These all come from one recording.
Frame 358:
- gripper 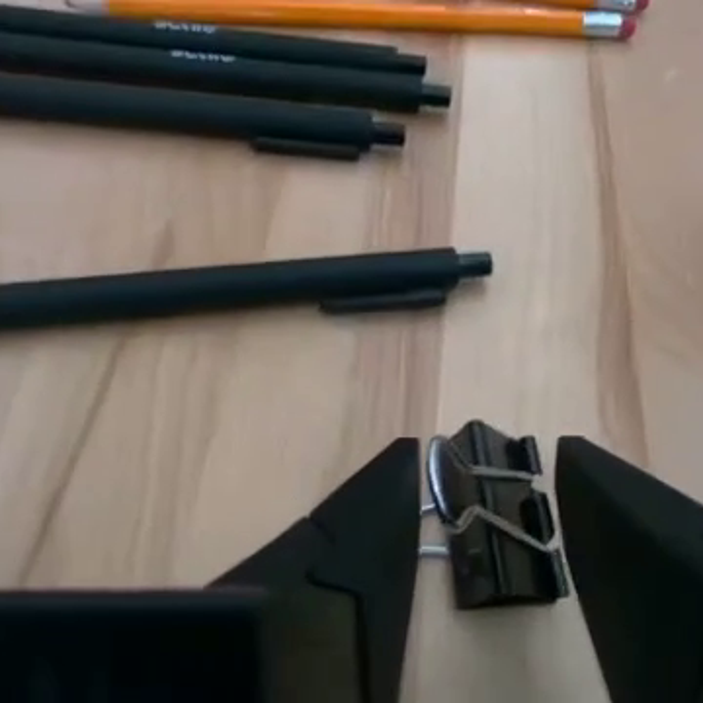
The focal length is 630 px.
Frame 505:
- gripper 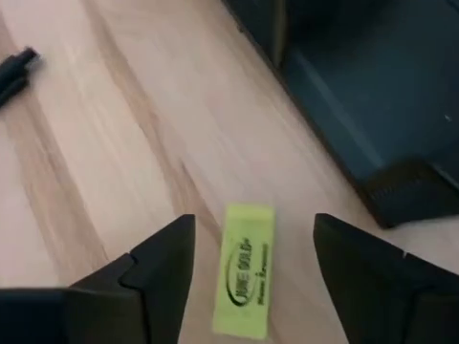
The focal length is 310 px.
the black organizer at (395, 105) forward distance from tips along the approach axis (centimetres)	4
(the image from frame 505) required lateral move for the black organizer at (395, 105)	right
